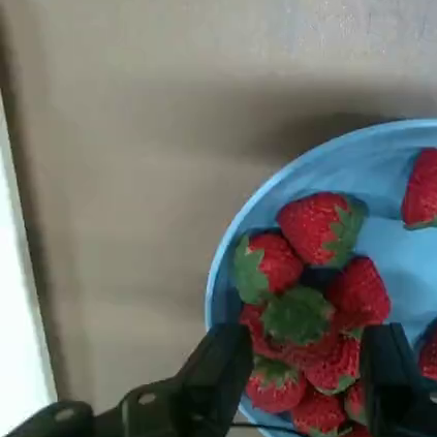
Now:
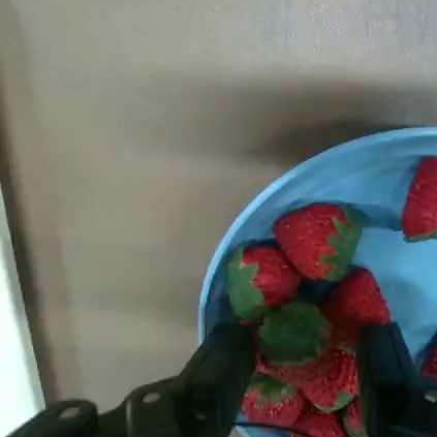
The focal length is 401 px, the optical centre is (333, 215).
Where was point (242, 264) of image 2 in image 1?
[247, 251]
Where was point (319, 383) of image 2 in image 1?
[321, 367]
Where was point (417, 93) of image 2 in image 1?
[417, 87]
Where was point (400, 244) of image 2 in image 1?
[400, 232]
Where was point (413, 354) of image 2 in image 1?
[412, 341]
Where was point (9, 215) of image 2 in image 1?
[22, 204]
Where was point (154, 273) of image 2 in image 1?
[162, 261]
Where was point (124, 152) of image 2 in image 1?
[133, 143]
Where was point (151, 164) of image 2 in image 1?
[159, 155]
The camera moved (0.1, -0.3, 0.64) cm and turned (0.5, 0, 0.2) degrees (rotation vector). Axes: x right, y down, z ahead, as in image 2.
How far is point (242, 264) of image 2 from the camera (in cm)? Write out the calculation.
In image 1: (247, 251)
Lens distortion: small
With the camera's turn undone = (247, 251) rotated by (-0.5, 0, -0.2) degrees = (247, 255)
Shift in y = 255 - 264 = -9 px, too small to triangulate
Estimated depth ~ 16.0 cm
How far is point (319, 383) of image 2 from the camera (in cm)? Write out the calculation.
In image 1: (321, 367)
Lens distortion: small
With the camera's turn undone = (321, 367) rotated by (-0.5, 0, -0.2) degrees = (321, 371)
Shift in y = 371 - 383 = -12 px
Pixels from centre = 371 - 215 = 156 px
Depth = (focal length * move down - pixels from centre * move ahead) / shift = (401 * (-0.3) - 156 * 0.64) / (-12) = (-120.3 - 99.84) / (-12) = -220.14 / (-12) = 18.3 cm
